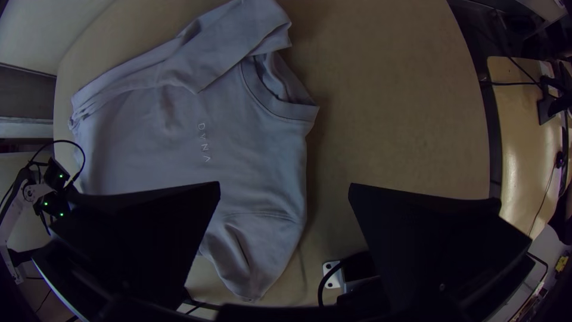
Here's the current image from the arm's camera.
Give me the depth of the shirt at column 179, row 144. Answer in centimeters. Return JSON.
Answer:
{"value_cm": 27.9}
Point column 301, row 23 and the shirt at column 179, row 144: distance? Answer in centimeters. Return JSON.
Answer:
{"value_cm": 25.0}
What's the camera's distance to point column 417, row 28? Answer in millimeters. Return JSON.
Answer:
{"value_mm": 232}
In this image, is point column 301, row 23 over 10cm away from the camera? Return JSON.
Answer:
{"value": true}
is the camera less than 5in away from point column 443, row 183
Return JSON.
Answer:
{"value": false}
